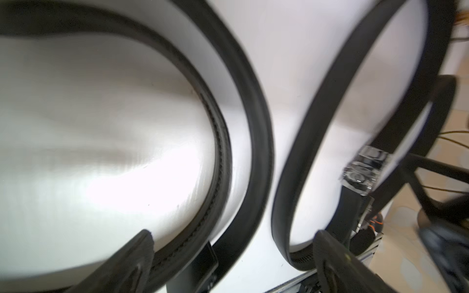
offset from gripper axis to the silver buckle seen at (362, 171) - 21.2 cm to the right, then 6.9 cm down
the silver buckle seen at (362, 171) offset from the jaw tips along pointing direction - 16.0 cm
